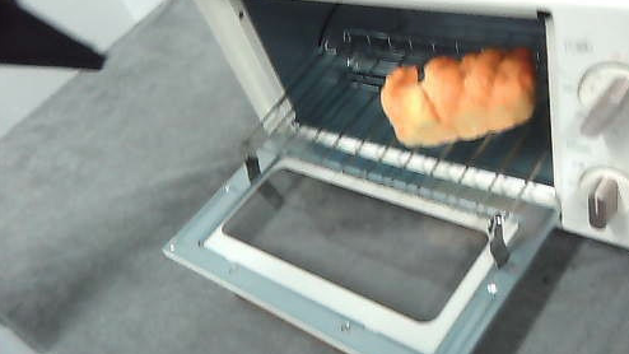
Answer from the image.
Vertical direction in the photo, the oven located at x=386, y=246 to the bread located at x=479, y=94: up.
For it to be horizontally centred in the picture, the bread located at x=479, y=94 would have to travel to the left.
